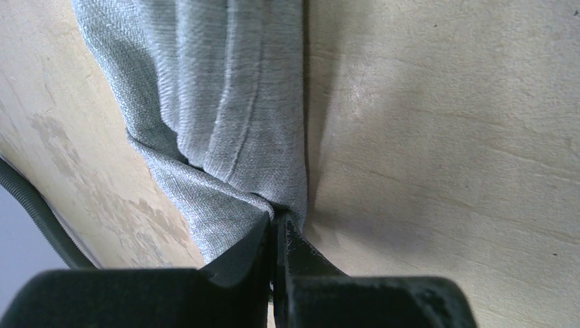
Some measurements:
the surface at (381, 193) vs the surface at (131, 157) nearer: the surface at (381, 193)
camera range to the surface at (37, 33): 20.3 cm
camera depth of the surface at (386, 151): 11.1 cm
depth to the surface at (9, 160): 42.7 cm
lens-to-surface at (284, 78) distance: 10.6 cm
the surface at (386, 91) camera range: 10.0 cm
